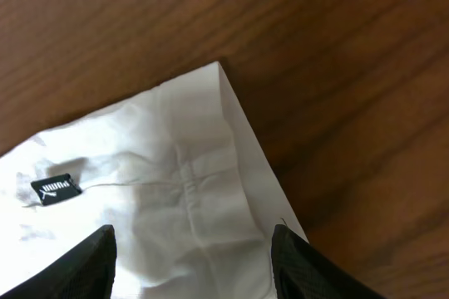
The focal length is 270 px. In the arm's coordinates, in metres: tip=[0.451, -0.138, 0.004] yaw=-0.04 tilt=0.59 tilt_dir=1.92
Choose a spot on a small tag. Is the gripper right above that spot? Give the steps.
Small tag: pixel (56, 189)
Going straight down, the gripper lands at: (201, 238)
Offset right in the picture ≈ -0.060 m
Offset up in the picture ≈ 0.019 m
Picture right, in the arm's axes = (cos(yaw), sin(yaw)) = (cos(-0.04), sin(-0.04)) = (0.999, -0.040)
Picture up, in the arm's axes = (-sin(yaw), cos(yaw)) = (0.040, 0.999)
Move = offset right × picture right + offset up × picture up = -0.060 × (0.999, -0.040) + 0.019 × (0.040, 0.999) = (-0.059, 0.021) m
Target = tip + move = (0.451, -0.138) + (-0.059, 0.021) = (0.392, -0.117) m
Distance to move = √((-0.059)² + 0.021²) = 0.063 m
Lined up (within 0.02 m)? 0.063 ≥ 0.02, so no
